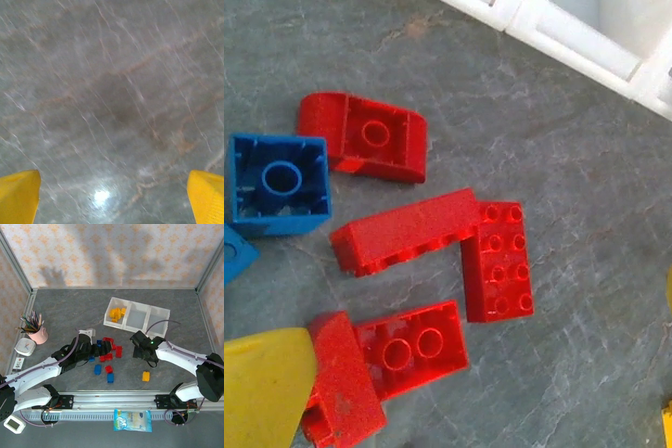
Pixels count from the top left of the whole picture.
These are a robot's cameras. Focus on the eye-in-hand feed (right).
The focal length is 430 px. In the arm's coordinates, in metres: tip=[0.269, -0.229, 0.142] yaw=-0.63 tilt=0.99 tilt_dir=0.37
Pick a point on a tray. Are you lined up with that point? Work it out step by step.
Tray: pixel (649, 92)
Going straight down, the gripper lands at: (365, 342)
Error right in the picture: about 0.194 m
Error up in the picture: about 0.176 m
Picture right, in the arm's axes = (cos(yaw), sin(yaw)) = (cos(-0.63), sin(-0.63)) = (0.808, -0.589)
Picture up, in the arm's axes = (-sin(yaw), cos(yaw)) = (0.589, 0.808)
Move = error right * picture right + error up * picture up = 0.194 * (0.808, -0.589) + 0.176 * (0.589, 0.808) = (0.260, 0.028) m
Goal = tip + move = (0.269, -0.229) + (0.260, 0.028) = (0.529, -0.201) m
Distance to move = sqrt(0.260^2 + 0.028^2) = 0.262 m
Lined up (within 0.02 m)? 0.262 >= 0.02, so no
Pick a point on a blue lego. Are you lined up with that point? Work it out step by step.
Blue lego: pixel (278, 183)
Going straight down, the gripper lands at: (365, 342)
Error right in the picture: about -0.040 m
Error up in the picture: about 0.058 m
Picture right, in the arm's axes = (cos(yaw), sin(yaw)) = (cos(-0.63), sin(-0.63)) = (0.808, -0.589)
Picture up, in the arm's axes = (-sin(yaw), cos(yaw)) = (0.589, 0.808)
Move = error right * picture right + error up * picture up = -0.040 * (0.808, -0.589) + 0.058 * (0.589, 0.808) = (0.002, 0.070) m
Goal = tip + move = (0.269, -0.229) + (0.002, 0.070) = (0.271, -0.159) m
Distance to move = sqrt(0.002^2 + 0.070^2) = 0.070 m
Lined up (within 0.02 m)? 0.070 >= 0.02, so no
